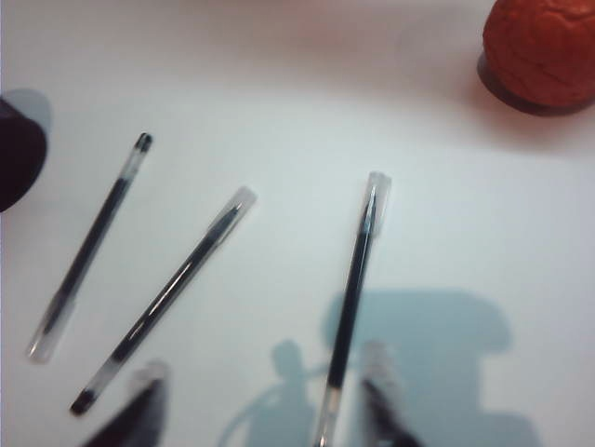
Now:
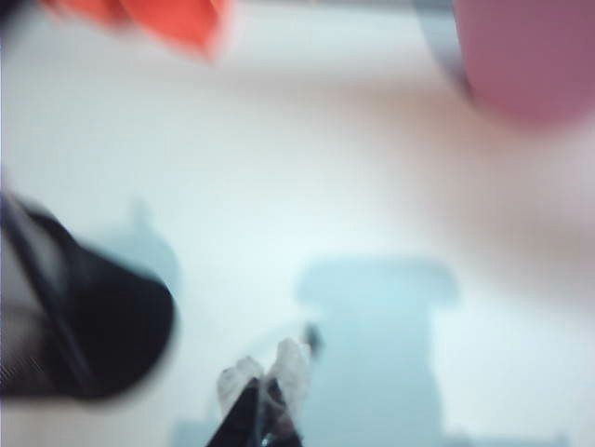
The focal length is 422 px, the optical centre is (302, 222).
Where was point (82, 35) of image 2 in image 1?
out of view
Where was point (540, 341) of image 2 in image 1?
[302, 109]
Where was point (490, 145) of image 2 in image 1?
out of view
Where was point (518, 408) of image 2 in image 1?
[279, 152]
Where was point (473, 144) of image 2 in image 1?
out of view
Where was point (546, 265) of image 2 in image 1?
[314, 61]
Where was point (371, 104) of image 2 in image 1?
out of view
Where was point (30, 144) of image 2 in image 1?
out of view
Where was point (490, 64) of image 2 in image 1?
out of view
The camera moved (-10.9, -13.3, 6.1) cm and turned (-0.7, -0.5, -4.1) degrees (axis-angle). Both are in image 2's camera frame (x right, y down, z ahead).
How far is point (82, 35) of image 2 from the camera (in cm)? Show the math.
In image 1: out of view, so can't triangulate
Estimated depth ≈ 39.7 cm
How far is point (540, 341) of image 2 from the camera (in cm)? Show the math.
In image 1: (302, 109)
Lens distortion: small
With the camera's turn undone = (302, 109) rotated by (0.7, 0.5, 4.1) degrees = (314, 104)
Shift in y = 104 - 341 = -237 px
Pixels from centre = 104 - 222 = -118 px
Depth = (focal length · move down - pixels from centre · move ahead) / shift = (422 · (-13.3) - (-118) · 6.1) / (-237) = (-5612.6 - (-719.8)) / (-237) = -4892.8 / (-237) = 20.6 cm
